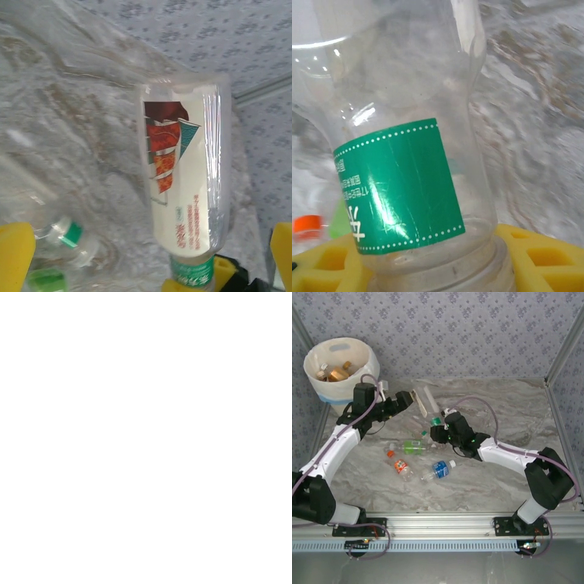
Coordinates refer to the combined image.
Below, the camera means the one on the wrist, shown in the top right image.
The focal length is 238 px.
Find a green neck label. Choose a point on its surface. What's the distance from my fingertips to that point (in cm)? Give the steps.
Where the fingertips would meet: pixel (443, 236), depth ≈ 9.3 cm
Green neck label: pixel (398, 182), depth ≈ 5.8 cm
Ahead = object depth - fingertip depth = 5.8 - 9.3 = -3.5 cm
Right of the fingertips ≈ -1.2 cm
Down from the fingertips ≈ -2.7 cm
Distance = √(ahead² + right² + down²) = √((-3.5)² + (-1.2)² + (-2.7)²) = 4.6 cm
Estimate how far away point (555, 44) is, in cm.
26.2
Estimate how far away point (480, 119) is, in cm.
26.2
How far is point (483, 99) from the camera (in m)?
0.271
